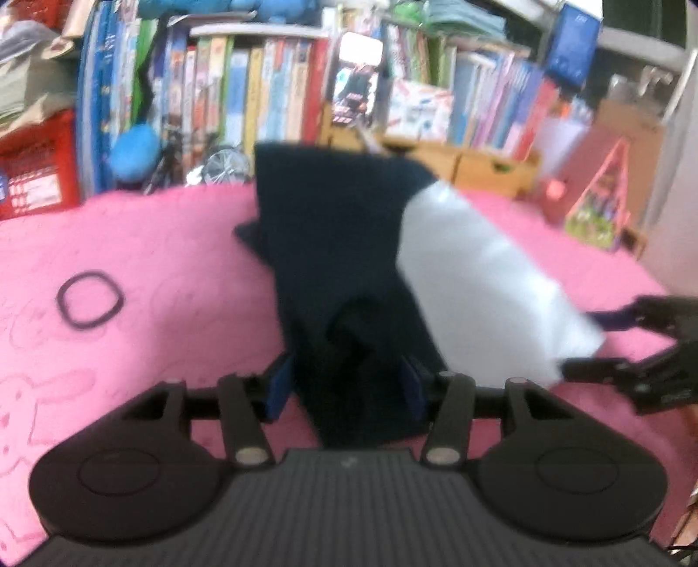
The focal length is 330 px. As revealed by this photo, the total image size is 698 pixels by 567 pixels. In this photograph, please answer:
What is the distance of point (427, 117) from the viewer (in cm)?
48.6

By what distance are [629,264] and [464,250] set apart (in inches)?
22.02

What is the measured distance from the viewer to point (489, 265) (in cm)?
25.1

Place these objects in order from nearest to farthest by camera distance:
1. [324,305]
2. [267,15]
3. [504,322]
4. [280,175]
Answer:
[324,305] < [504,322] < [280,175] < [267,15]

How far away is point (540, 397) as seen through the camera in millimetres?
75

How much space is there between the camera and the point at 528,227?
508 millimetres

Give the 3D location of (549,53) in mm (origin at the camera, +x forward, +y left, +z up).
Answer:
(500, -457, 523)

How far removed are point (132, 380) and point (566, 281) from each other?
0.48 m

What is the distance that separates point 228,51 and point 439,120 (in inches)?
14.03

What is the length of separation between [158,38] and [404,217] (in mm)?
407

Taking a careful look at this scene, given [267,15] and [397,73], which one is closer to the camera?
[267,15]

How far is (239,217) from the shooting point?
35.5cm

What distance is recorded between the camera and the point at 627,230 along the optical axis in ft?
1.73

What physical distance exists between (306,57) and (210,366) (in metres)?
0.44

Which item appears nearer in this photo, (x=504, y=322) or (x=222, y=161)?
(x=504, y=322)

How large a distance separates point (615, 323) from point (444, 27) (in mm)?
585

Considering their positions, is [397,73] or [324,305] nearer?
[324,305]

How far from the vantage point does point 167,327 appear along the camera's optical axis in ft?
0.67

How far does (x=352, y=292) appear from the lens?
0.577 feet

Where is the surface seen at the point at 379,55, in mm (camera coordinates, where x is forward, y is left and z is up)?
(446, -50, 377)

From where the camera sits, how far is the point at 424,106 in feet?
1.56

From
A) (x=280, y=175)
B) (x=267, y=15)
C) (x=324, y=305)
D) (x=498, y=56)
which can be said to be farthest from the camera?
(x=498, y=56)

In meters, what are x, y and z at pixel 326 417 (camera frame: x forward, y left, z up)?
(0.149, 0.011, -0.065)
